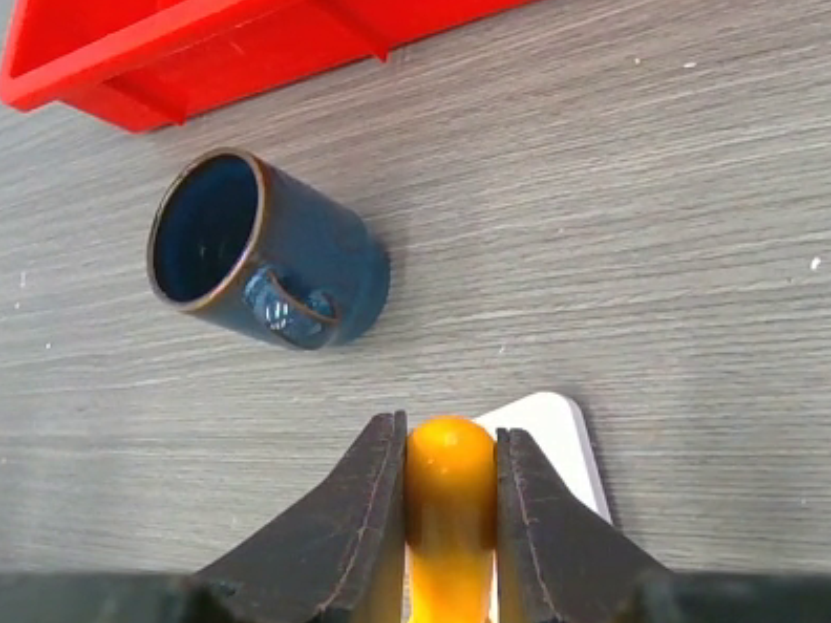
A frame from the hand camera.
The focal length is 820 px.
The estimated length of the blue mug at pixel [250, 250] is 9.5cm.
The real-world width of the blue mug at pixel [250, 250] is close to 5.9cm.
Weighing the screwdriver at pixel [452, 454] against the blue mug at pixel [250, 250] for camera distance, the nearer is the screwdriver.
